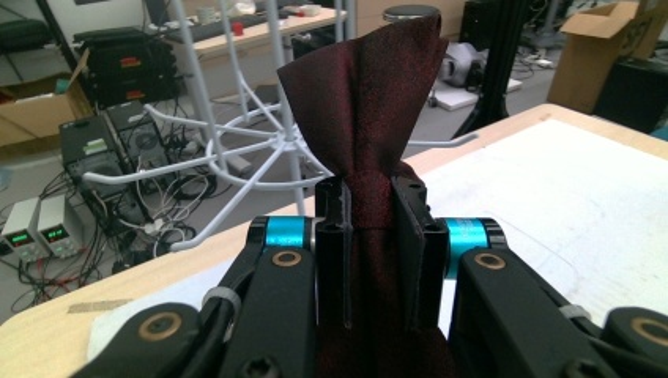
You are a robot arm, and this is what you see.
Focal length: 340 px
I'm trying to figure out if point (604, 144) or point (27, 19) is closer to the camera. Which? Reply in plain English.
Depth-wise, of point (604, 144) and point (27, 19), the nearer is point (604, 144).
what is distance of point (604, 95) to the camera
Reply in plain English.
The depth of point (604, 95) is 1.9 meters.
Find the depth of point (74, 170). Reply in plain English.
In camera coordinates, point (74, 170) has a depth of 1.2 meters.
What's the distance to point (77, 87) from the camera position? Reply in plain English.
From the look of it, point (77, 87) is 2.1 meters from the camera.
